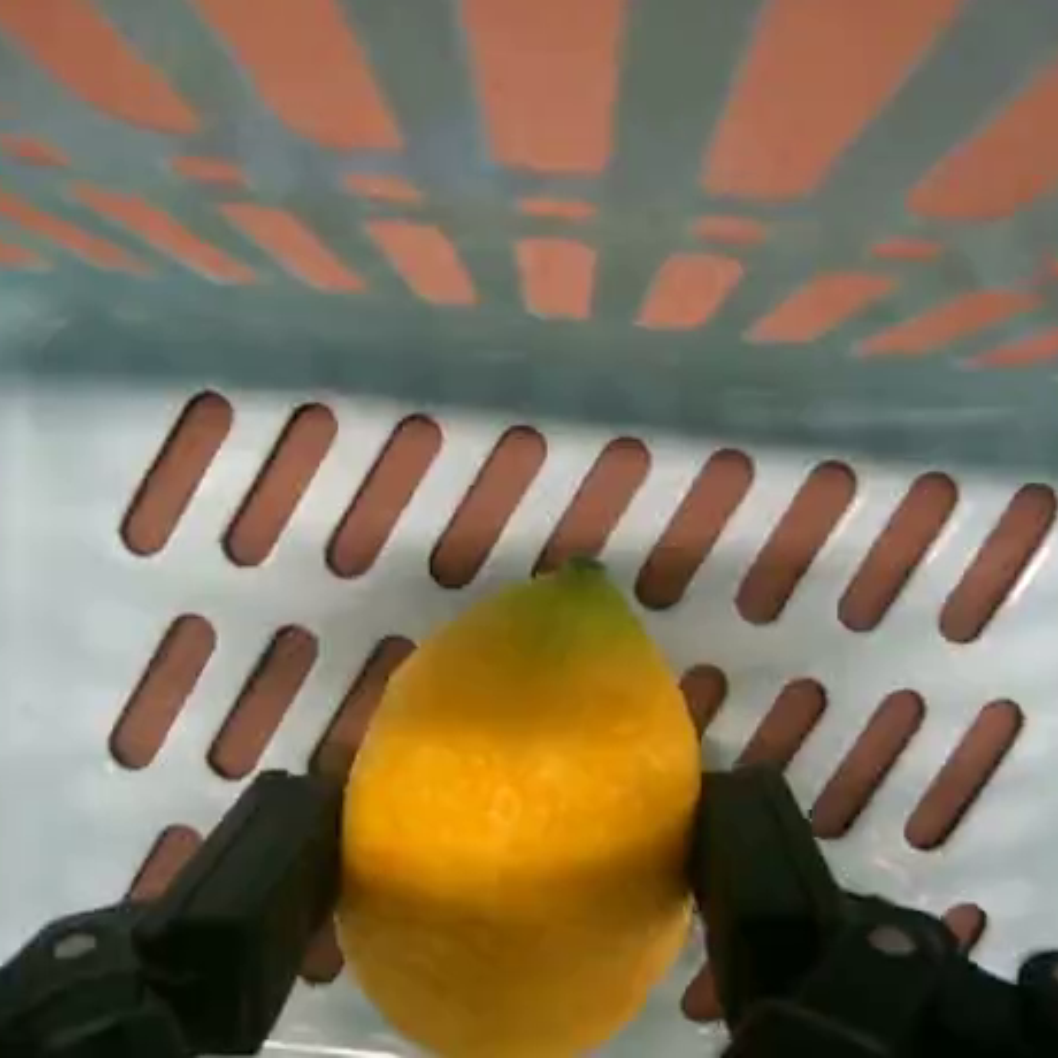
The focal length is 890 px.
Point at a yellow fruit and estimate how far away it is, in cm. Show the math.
Position in the image: (518, 840)
Edge pixels: (344, 803), (693, 818)
Size in pixels = √((693 − 344)² + (818 − 803)²) = 349 px
True size ≈ 4.9 cm
Distance from the camera = focal length × true size ÷ size in pixels = 890 × 4.9 ÷ 349 = 12.5 cm
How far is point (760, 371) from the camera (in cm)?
17.9
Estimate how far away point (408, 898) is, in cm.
11.8
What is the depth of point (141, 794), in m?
0.193
